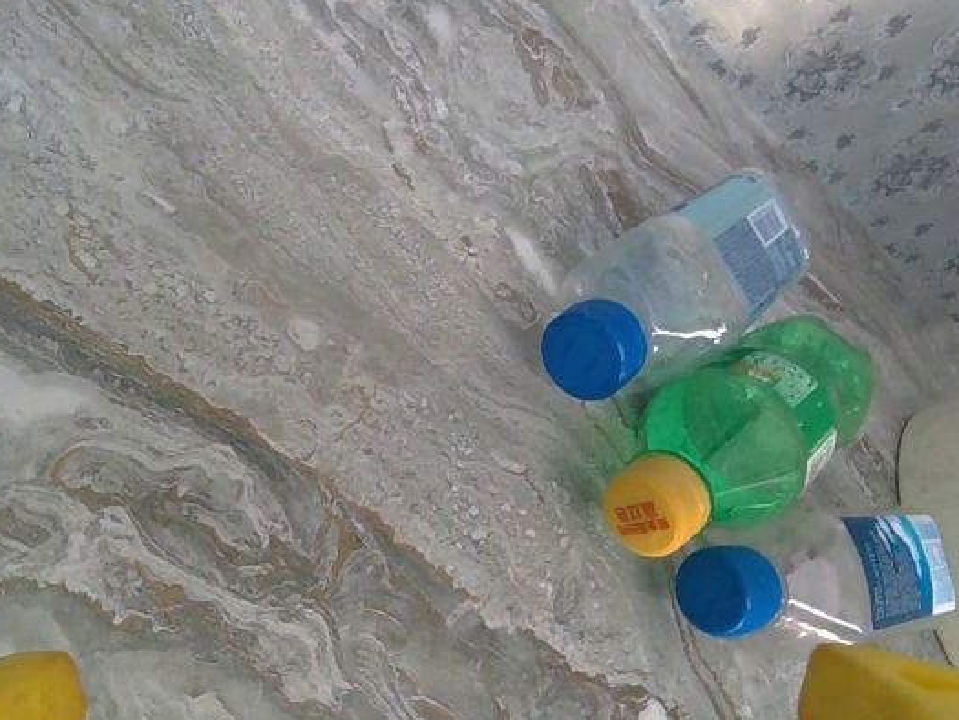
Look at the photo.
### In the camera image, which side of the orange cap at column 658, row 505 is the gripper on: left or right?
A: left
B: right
A: left

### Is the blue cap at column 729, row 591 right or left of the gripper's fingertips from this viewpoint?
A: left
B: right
B: right

